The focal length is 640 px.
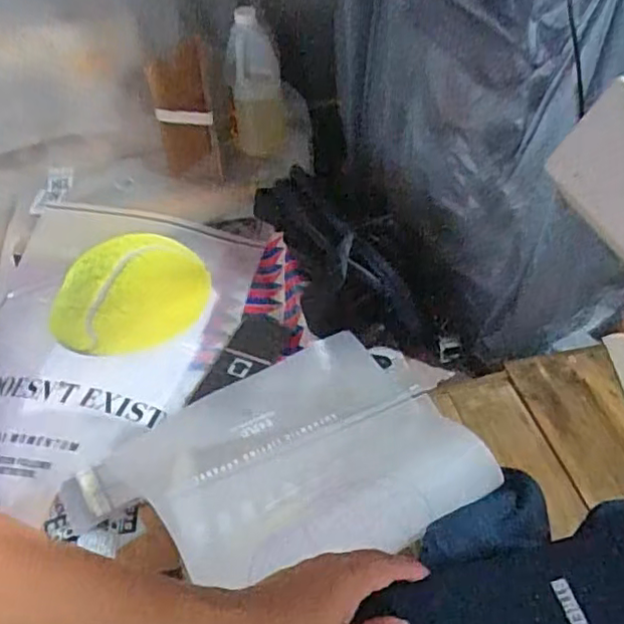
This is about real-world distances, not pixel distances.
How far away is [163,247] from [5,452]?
1.281ft

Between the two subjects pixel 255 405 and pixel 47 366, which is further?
pixel 47 366

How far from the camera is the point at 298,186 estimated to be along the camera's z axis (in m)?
0.952

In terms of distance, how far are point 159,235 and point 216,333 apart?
0.227 metres

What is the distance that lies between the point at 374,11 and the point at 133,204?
19.80 inches

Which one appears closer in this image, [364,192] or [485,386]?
[485,386]

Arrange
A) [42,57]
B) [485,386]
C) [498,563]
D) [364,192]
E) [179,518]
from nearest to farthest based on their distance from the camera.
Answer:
1. [498,563]
2. [179,518]
3. [485,386]
4. [364,192]
5. [42,57]

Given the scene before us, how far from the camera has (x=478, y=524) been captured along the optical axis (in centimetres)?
56.7

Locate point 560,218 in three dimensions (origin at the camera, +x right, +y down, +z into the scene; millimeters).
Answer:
(270, -102, 687)

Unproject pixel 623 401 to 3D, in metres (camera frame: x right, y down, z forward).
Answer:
(0.361, 0.104, 0.730)

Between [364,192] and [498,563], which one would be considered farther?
[364,192]

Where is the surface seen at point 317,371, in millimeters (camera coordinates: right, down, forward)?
(7, 78, 841)

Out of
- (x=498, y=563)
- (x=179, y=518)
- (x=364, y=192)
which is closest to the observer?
(x=498, y=563)

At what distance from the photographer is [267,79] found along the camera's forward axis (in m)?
1.019

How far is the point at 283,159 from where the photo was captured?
4.049 feet

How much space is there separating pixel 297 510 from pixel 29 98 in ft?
2.688

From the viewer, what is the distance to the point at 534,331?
0.851 meters

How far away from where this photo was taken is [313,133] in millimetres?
1166

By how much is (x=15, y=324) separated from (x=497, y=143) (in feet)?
2.709

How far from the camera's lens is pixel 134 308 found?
1043 millimetres

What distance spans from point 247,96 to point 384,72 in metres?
0.308

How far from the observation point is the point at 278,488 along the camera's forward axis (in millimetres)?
675

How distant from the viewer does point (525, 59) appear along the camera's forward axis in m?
0.594
